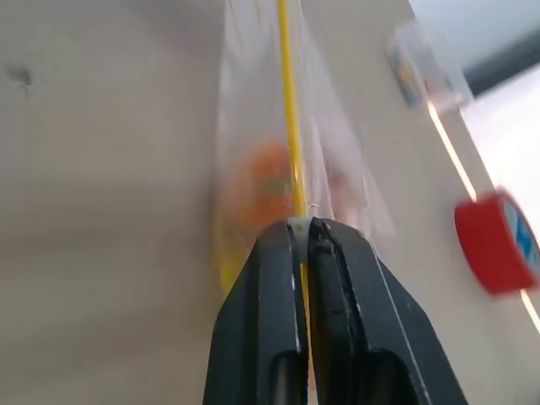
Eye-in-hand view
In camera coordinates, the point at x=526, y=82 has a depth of 70.5 cm.
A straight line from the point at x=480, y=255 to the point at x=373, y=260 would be 36.4 cm long.
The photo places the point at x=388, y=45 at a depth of 43.0 cm.
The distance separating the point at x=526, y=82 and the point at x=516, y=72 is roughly 2.8 cm.
